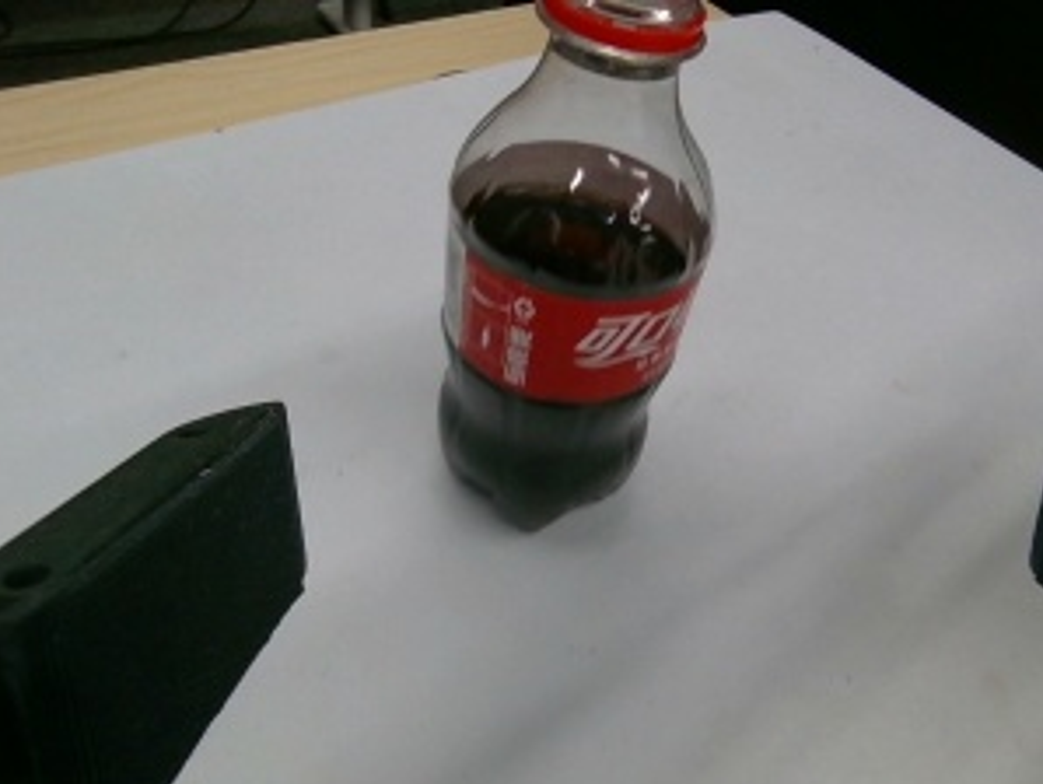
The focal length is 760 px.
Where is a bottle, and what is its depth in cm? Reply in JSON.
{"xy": [582, 197], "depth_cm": 15.7}
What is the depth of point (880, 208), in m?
0.393
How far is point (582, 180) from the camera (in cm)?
15.7
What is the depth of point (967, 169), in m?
0.437
